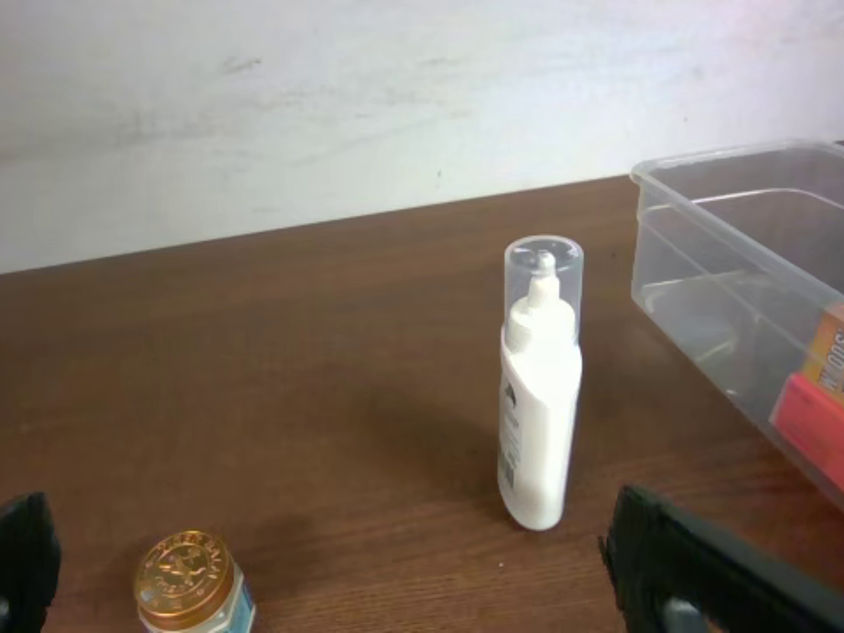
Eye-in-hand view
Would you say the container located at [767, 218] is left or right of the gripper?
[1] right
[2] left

1

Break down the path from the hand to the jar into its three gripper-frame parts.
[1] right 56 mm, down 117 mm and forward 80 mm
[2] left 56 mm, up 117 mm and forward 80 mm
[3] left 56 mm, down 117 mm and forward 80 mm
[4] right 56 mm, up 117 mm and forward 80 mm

3

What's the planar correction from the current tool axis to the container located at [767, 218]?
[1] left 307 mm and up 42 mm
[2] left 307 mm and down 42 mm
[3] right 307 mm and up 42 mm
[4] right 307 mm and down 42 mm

4

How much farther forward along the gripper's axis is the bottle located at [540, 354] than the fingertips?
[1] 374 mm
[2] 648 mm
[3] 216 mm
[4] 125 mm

4

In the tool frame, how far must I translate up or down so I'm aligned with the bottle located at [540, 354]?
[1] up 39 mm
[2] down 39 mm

2

